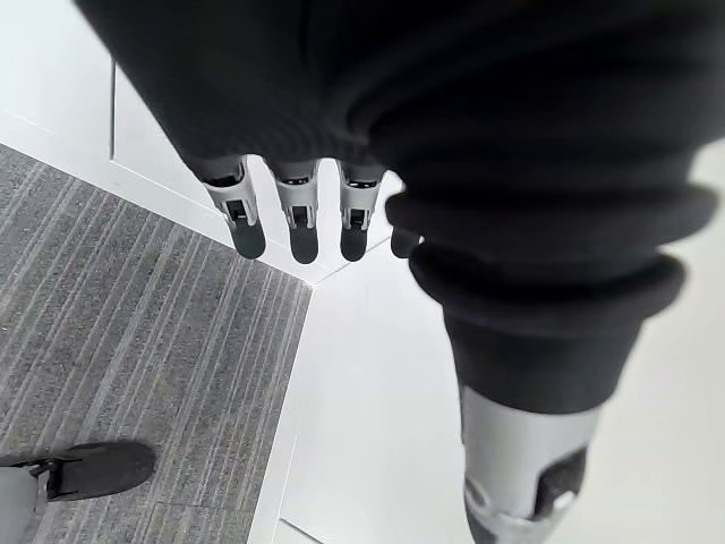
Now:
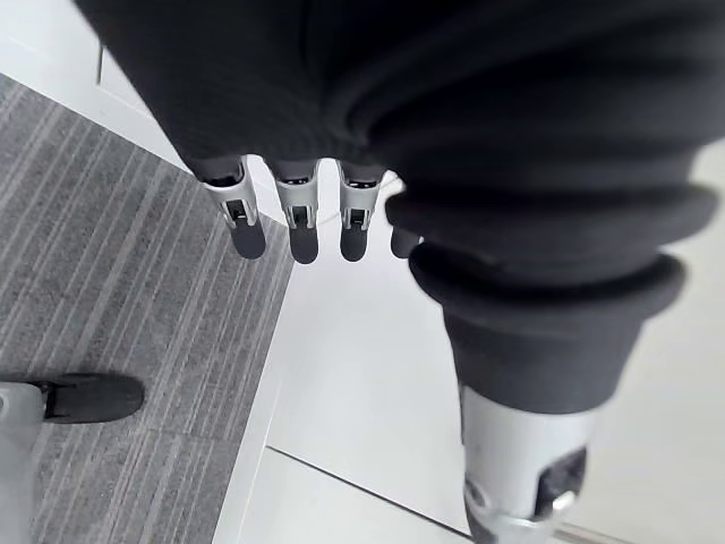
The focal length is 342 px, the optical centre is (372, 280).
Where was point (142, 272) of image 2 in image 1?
[154, 335]
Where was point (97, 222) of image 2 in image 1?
[111, 288]
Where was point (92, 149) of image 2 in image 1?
[108, 218]
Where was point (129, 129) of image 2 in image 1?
[143, 198]
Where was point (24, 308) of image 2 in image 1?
[35, 379]
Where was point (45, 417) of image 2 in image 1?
[50, 496]
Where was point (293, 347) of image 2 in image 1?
[307, 404]
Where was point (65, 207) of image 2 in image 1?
[80, 276]
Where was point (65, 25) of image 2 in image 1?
[78, 107]
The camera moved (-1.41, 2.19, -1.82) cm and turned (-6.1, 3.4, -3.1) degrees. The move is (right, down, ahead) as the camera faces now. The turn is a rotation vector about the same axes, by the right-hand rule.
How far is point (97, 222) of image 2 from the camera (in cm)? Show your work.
Same point in image 1: (111, 288)
Lens distortion: small
With the camera's turn undone = (111, 288) rotated by (6.1, -3.4, 3.1) degrees = (77, 236)
Shift in x = 77 - 97 = -20 px
Pixels from centre = 77 - 372 = -295 px
Depth = (focal length * move right - pixels from centre * move ahead) / shift = (342 * (-1.41) - (-295) * (-1.82)) / (-20) = (-482.22 - 536.9) / (-20) = -1019.12 / (-20) = 51.0 cm
